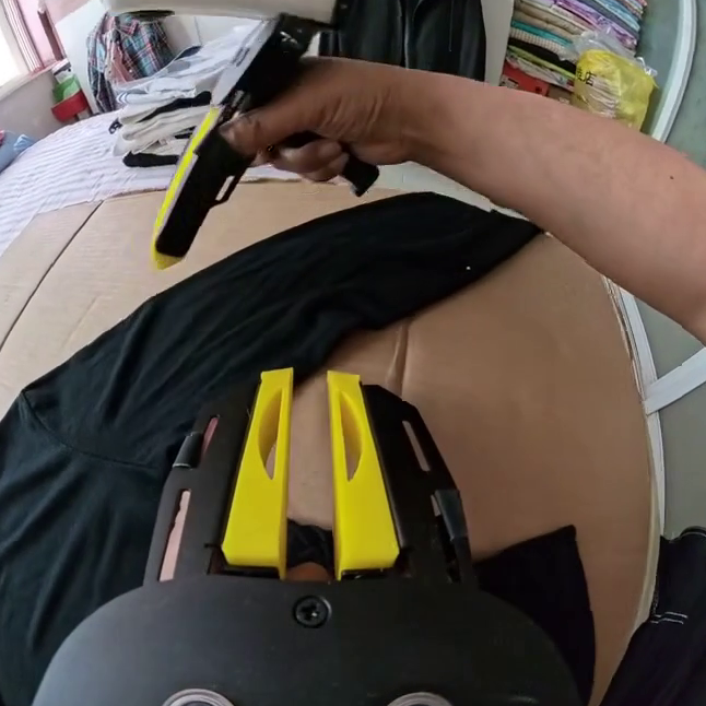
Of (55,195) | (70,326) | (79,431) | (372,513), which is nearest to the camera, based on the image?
(372,513)

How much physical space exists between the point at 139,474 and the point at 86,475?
58 mm

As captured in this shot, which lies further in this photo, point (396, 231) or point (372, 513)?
point (396, 231)

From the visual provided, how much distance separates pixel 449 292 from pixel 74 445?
0.36 meters

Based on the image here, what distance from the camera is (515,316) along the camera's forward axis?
0.27 meters

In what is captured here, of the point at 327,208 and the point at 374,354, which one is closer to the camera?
the point at 374,354

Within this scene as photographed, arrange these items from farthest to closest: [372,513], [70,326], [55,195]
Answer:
[55,195] > [70,326] > [372,513]

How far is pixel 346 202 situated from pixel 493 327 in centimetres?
20.8

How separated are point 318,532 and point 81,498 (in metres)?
0.20

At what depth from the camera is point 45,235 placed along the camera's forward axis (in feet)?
1.15

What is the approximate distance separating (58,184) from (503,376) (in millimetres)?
1019

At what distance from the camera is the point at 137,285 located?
276 millimetres

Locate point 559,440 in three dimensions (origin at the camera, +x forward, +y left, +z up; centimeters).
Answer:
(21.6, -16.9, -6.6)

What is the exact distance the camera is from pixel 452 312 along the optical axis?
0.871 feet

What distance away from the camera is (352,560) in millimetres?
60

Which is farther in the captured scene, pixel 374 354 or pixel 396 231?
pixel 396 231

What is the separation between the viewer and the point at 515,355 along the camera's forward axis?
24.9 centimetres

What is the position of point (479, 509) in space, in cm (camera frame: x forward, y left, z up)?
(18.9, -9.1, -10.5)

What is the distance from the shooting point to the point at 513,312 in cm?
27.2

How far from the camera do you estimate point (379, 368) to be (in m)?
0.24

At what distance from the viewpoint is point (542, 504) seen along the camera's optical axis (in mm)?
192

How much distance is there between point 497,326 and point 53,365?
453mm

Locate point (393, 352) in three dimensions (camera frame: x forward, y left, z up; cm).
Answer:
(24.3, -3.3, 0.1)
